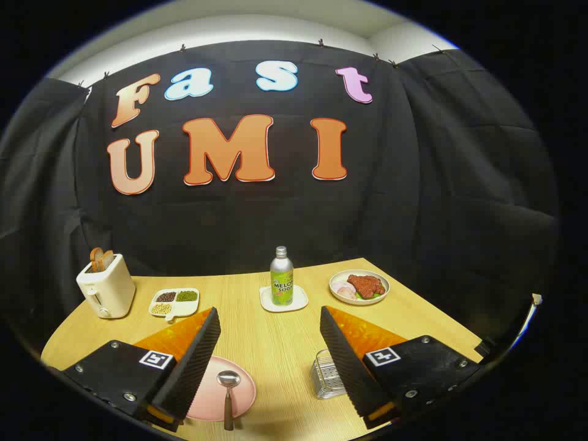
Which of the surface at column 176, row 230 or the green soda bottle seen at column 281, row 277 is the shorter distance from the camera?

the green soda bottle seen at column 281, row 277

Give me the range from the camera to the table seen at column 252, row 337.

37.3 centimetres

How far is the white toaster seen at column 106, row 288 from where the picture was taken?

30.9 centimetres

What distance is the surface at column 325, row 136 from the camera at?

72.1 centimetres

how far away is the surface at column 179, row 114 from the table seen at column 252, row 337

89.5 centimetres

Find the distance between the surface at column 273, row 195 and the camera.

73.7 centimetres

